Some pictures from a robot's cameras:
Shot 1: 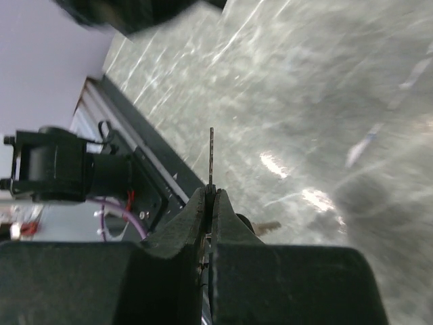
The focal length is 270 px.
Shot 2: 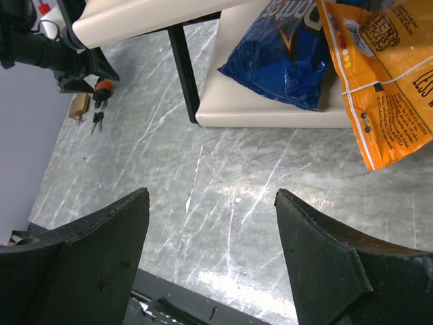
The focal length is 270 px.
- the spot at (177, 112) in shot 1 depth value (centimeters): 35
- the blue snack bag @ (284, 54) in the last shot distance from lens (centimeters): 30
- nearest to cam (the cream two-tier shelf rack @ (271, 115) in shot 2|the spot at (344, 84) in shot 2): spot at (344, 84) in shot 2
